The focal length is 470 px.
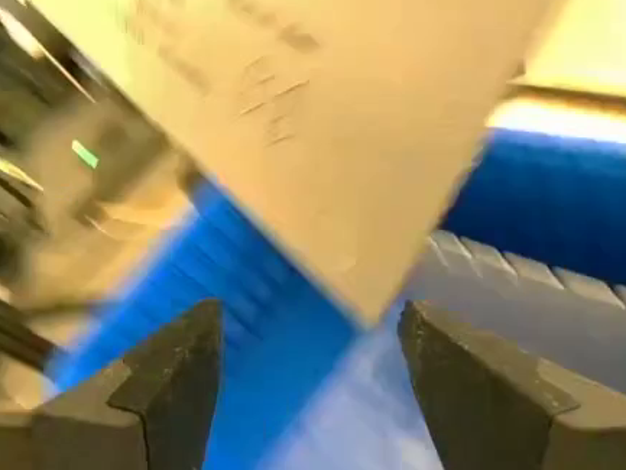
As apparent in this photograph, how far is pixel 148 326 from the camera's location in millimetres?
540

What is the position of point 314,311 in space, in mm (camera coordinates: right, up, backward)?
(0, -96, -586)

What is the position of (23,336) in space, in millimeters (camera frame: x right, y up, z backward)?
(-410, -144, -622)

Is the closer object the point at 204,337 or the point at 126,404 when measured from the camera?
the point at 126,404

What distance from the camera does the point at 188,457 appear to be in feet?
0.253

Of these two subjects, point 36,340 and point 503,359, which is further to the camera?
point 36,340

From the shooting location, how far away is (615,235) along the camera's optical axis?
35.9 cm

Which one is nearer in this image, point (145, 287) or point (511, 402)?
point (511, 402)

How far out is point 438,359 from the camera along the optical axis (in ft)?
0.289

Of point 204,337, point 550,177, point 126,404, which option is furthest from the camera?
point 550,177

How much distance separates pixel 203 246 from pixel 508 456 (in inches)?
19.88

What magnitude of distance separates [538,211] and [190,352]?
1.249 ft

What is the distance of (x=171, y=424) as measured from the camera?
67mm

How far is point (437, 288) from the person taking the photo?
1.608 feet

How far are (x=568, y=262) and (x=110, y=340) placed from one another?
47.4cm

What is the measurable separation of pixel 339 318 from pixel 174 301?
199 mm

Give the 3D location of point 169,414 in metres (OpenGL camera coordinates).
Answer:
(-0.021, -0.026, -0.066)

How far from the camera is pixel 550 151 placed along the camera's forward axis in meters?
0.349

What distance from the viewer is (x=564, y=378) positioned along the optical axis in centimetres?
7.1

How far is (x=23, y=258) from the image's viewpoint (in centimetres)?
298.0

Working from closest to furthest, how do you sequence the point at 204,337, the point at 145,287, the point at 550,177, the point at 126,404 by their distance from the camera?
1. the point at 126,404
2. the point at 204,337
3. the point at 550,177
4. the point at 145,287

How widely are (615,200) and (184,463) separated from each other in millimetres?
352
